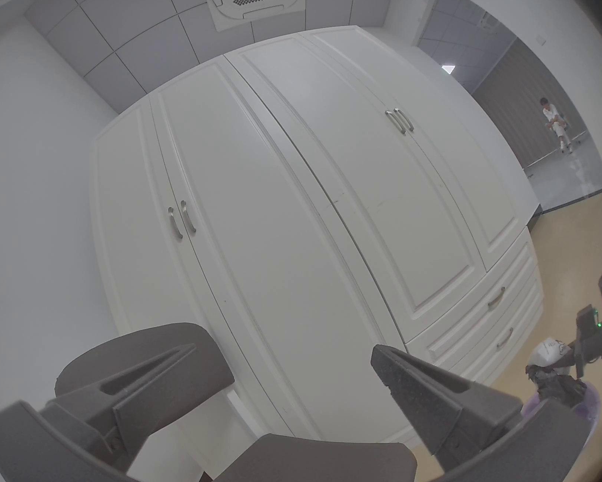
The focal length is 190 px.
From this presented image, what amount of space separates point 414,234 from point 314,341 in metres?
0.407

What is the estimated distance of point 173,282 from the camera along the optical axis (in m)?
0.466

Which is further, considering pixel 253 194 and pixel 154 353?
pixel 253 194

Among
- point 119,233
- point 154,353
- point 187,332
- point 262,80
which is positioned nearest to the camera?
point 154,353

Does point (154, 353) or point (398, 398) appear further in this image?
point (154, 353)

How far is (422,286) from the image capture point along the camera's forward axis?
490 millimetres

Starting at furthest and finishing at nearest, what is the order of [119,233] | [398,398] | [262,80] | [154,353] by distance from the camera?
[262,80]
[119,233]
[154,353]
[398,398]

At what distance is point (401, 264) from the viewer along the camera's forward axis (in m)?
0.499

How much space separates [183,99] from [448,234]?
1.079 meters

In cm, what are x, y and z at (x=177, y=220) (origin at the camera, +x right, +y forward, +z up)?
(-36.0, 49.7, 6.4)

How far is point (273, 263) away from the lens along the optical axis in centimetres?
48.7

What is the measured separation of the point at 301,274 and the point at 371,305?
0.202 meters

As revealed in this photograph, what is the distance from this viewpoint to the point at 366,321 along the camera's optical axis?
467 mm

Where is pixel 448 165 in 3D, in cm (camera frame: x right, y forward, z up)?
(52.3, 57.0, 27.0)

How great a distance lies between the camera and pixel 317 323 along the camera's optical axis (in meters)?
0.462

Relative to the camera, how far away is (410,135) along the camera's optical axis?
584mm

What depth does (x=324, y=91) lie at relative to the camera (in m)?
0.604

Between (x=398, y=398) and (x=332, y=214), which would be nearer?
(x=398, y=398)

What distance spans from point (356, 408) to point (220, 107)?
1062 millimetres

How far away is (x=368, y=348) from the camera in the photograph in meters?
0.454

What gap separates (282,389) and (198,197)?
0.590m

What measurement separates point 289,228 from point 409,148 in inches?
19.26

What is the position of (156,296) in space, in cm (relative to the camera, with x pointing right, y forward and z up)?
(-41.9, 45.6, -15.8)
